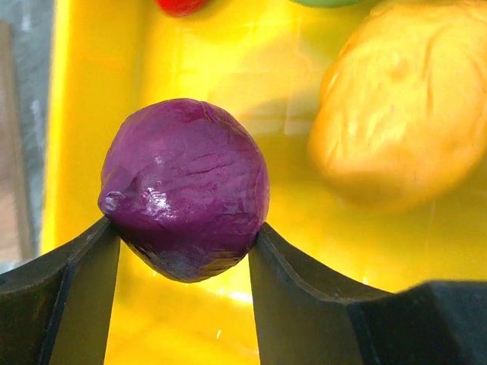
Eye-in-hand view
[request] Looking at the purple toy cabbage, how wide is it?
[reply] 6.8 centimeters
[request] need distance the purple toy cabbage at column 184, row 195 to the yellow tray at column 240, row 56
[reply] 12.3 centimeters
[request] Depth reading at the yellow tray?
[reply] 19.8 centimeters
